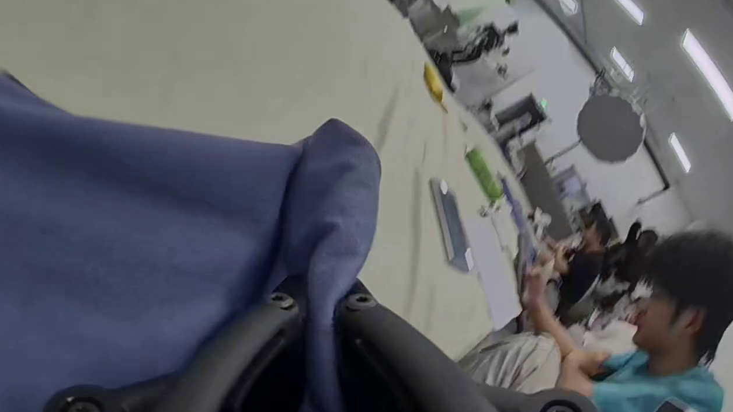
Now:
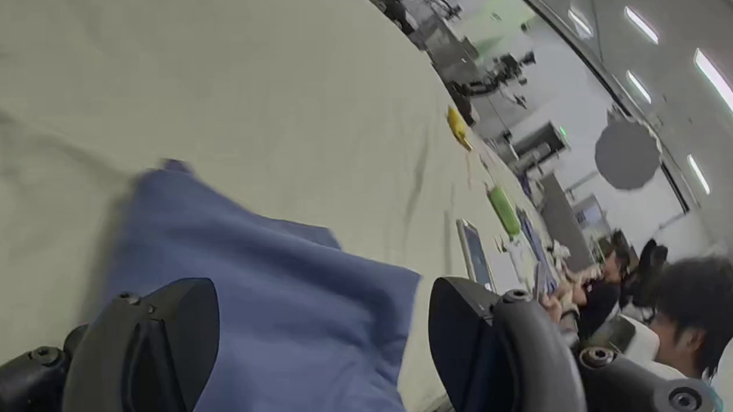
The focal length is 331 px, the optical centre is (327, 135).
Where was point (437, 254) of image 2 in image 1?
[405, 216]
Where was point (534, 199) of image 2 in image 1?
[514, 166]
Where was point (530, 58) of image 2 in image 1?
[513, 29]
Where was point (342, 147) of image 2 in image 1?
[284, 81]
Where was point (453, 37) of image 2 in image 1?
[435, 6]
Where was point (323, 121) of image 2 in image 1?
[262, 50]
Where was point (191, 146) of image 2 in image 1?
[61, 56]
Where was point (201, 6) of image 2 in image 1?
out of view
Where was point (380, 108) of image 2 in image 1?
[342, 49]
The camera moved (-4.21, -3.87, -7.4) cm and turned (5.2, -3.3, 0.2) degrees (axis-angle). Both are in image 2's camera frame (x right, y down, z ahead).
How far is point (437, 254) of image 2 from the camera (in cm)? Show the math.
Match in image 1: (405, 216)
Lens distortion: too large to triangulate
Estimated depth ≈ 43.6 cm
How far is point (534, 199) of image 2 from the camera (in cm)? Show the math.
Match in image 1: (514, 166)
Lens distortion: too large to triangulate
Estimated depth ≈ 310.0 cm
